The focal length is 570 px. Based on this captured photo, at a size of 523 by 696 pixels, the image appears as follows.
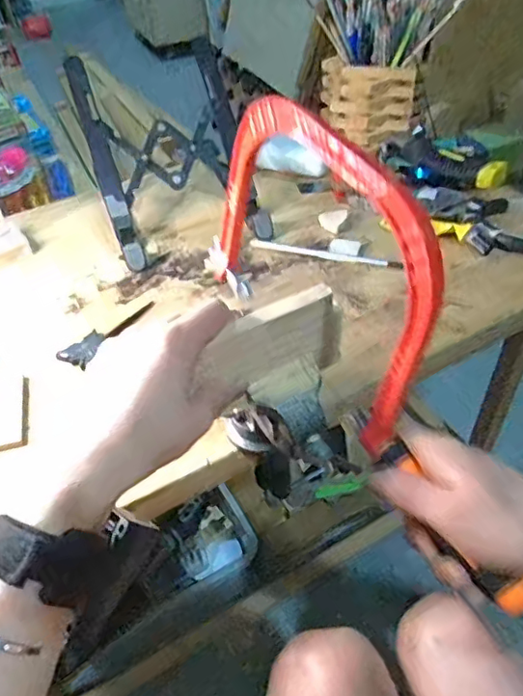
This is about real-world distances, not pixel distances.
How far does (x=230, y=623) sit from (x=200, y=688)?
108 millimetres

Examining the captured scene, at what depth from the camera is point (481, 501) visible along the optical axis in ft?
0.861

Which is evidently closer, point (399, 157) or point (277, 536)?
point (399, 157)

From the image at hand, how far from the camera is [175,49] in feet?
8.502

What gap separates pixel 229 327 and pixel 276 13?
1789 mm

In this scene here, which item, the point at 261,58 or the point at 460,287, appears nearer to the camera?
the point at 460,287

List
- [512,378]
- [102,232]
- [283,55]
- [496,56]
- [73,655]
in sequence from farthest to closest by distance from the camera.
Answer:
[283,55] > [496,56] > [73,655] > [512,378] > [102,232]

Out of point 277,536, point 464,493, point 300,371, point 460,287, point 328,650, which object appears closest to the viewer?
point 464,493

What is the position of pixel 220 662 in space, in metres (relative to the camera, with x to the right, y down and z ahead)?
(-0.067, 0.522, 0.898)

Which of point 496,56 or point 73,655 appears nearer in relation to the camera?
point 73,655

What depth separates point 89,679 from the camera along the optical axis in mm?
839

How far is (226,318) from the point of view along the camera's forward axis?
13.23 inches

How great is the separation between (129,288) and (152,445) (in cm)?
33.8

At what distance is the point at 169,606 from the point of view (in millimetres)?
916

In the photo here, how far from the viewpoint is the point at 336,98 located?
0.746 metres

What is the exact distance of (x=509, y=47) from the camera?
1450 millimetres

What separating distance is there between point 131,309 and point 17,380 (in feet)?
0.407

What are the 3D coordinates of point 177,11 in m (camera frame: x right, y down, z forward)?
(-0.329, -1.331, 2.455)

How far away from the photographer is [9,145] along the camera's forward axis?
1.589m

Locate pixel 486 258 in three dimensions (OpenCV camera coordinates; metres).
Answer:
(0.237, -0.090, 0.596)

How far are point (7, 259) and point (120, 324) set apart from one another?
0.171 m

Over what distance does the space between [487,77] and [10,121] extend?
4.061 feet

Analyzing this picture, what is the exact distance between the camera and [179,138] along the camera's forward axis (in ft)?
2.203
